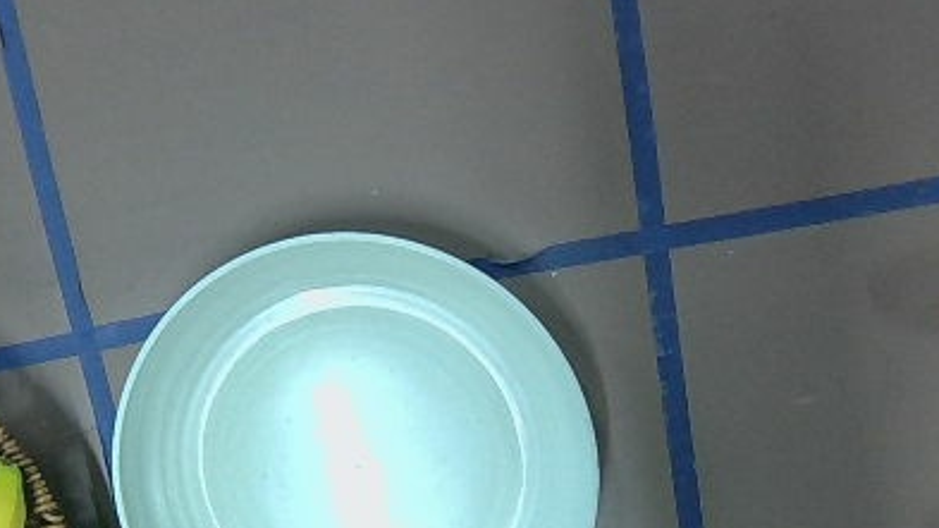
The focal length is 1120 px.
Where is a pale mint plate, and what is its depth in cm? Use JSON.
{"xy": [354, 440], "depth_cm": 46.1}
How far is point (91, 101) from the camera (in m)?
0.45
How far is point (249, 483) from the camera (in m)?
0.47
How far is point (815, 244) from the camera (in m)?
0.43
